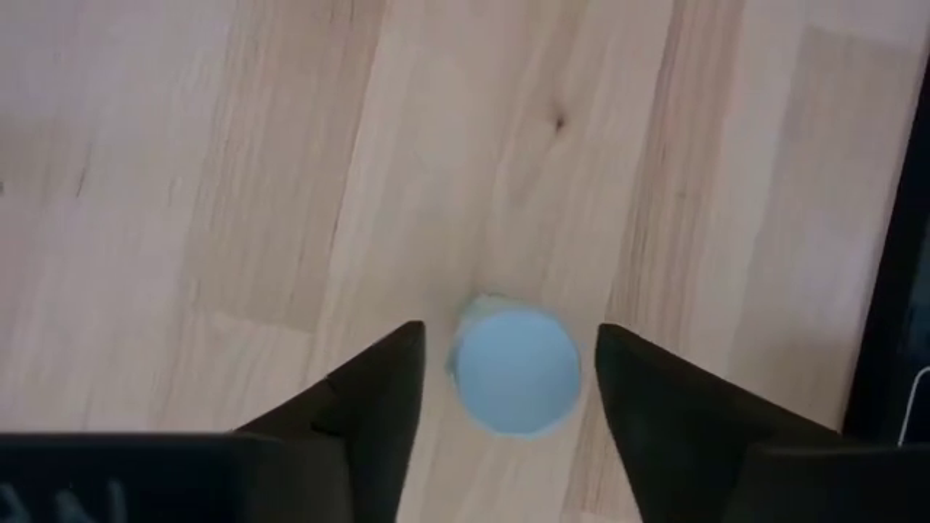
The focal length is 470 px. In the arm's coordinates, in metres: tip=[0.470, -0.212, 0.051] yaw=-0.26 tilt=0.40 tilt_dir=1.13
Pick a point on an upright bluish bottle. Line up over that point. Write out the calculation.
Upright bluish bottle: pixel (512, 365)
Where the gripper would land: (512, 348)
Offset right in the image: about -0.003 m
Offset up in the image: about -0.002 m
Image right, in the arm's axes = (cos(yaw), sin(yaw)) = (cos(-0.26), sin(-0.26)) = (0.966, -0.257)
Image up, in the arm's axes = (-sin(yaw), cos(yaw)) = (0.257, 0.966)
Move = offset right * image right + offset up * image up = -0.003 * (0.966, -0.257) + (-0.002) * (0.257, 0.966) = (-0.003, -0.001) m
Target = tip + move = (0.470, -0.212) + (-0.003, -0.001) = (0.467, -0.213) m
Distance to move = sqrt((-0.003)^2 + (-0.001)^2) = 0.003 m
Already lined up (within 0.02 m)? 0.003 < 0.02, so yes
